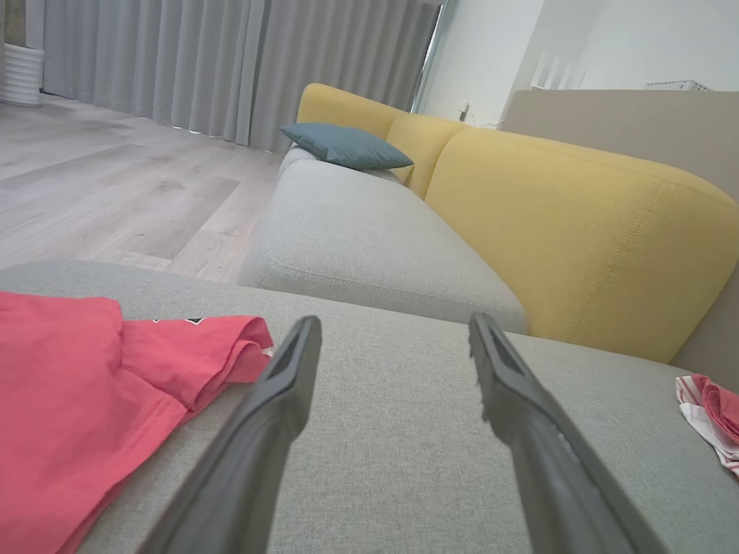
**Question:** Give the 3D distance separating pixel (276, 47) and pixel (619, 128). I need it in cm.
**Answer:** I get 310 cm.

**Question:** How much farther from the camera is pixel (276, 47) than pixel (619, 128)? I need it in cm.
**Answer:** Pixel (276, 47) is farther by 223 cm.

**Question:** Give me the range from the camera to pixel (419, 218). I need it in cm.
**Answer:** Roughly 110 cm from the viewpoint.

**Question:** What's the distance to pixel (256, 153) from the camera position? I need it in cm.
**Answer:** It's roughly 337 cm from the lens.

